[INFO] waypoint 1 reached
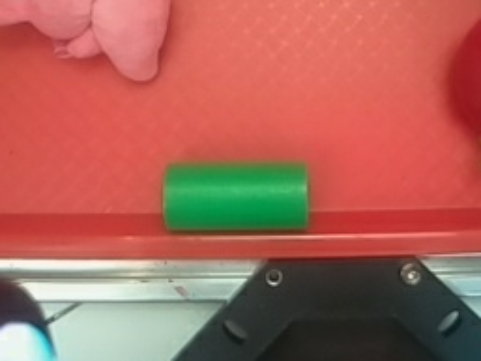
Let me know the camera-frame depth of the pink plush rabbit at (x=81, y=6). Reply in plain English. The camera is 26.1cm from the pink plush rabbit at (x=81, y=6).
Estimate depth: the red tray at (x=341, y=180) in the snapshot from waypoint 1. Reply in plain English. It's about 28.5cm away.
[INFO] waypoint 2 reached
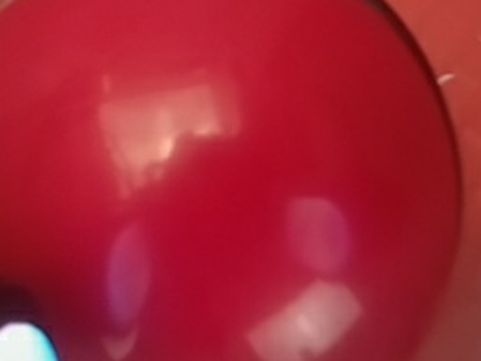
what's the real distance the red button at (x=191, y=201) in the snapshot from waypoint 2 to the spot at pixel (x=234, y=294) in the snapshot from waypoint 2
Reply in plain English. approx 1.3cm
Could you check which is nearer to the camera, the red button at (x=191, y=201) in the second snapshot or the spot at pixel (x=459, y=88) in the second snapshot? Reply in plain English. Should be the red button at (x=191, y=201) in the second snapshot.
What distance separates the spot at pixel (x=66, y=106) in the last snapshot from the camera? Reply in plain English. 7.5cm or so.
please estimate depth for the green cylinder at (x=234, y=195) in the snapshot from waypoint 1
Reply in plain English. Looks like 26.1cm.
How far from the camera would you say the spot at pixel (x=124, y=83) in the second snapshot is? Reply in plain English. 7.5cm.
